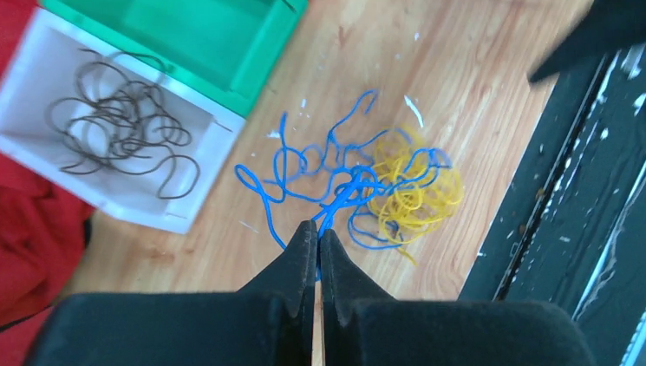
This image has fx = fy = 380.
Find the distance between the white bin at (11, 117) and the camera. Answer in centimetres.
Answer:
31.4 cm.
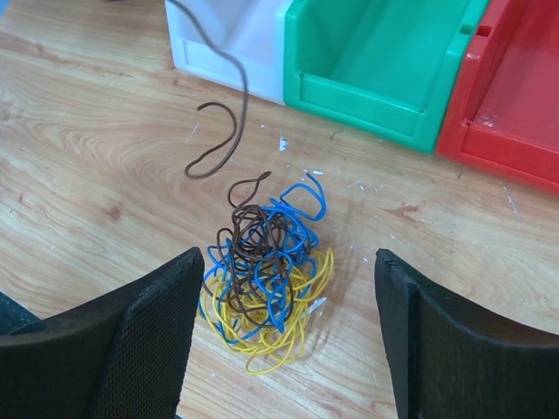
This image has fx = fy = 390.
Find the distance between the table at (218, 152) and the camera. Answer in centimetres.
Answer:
35.1 cm.
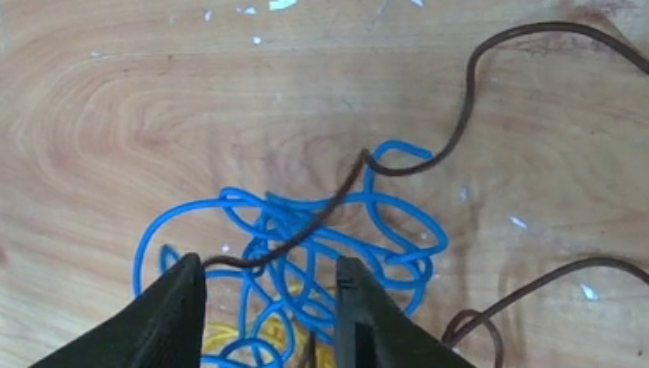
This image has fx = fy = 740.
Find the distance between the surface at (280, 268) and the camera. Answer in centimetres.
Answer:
20.3 cm.
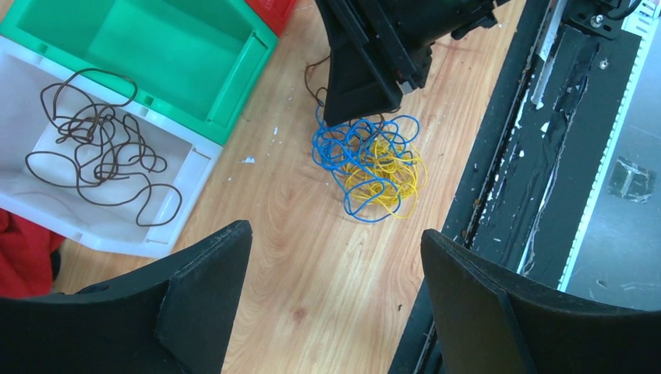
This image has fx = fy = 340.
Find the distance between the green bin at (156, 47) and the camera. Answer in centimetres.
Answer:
34.6 cm.
